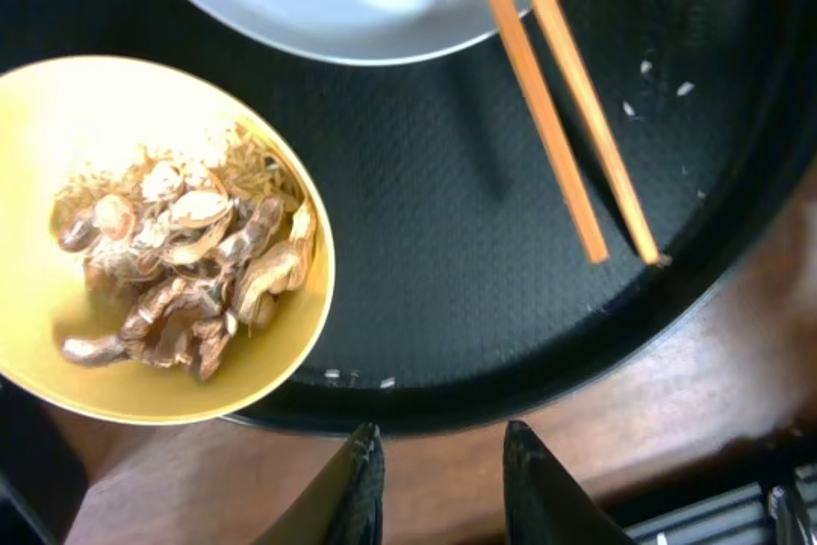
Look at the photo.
Getting the TCP in line with the yellow bowl at [71, 105] takes 11.1 centimetres left and 5.4 centimetres up.
Only counting the approach direction, the black tray at [478, 317] is forward of the fingertip plane by 12.8 centimetres.
To center on the black tray at [478, 317], the arm must translate right.
